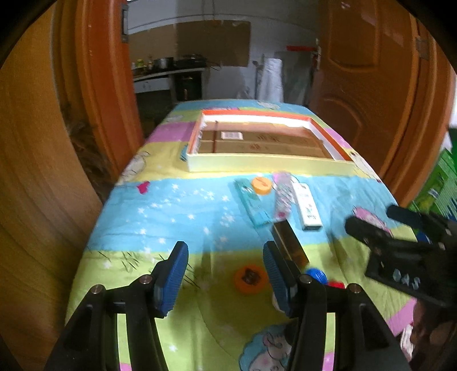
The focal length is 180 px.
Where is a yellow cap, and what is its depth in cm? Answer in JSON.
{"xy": [262, 184], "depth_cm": 24.2}
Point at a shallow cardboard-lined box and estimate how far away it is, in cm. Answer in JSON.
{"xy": [227, 141], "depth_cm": 33.2}
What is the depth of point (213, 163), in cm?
26.0
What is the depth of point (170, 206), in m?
0.221
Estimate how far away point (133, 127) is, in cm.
30.3
